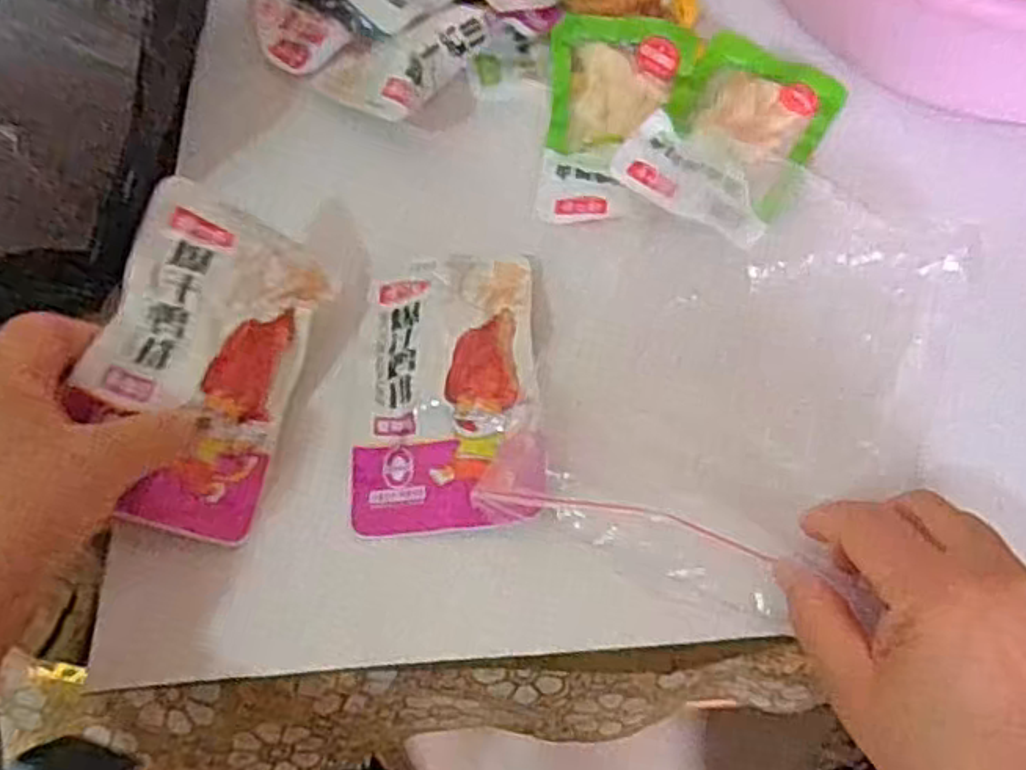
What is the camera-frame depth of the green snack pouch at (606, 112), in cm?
46.4
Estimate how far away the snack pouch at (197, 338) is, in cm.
35.8
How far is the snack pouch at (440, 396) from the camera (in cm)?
38.5
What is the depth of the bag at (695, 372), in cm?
39.5
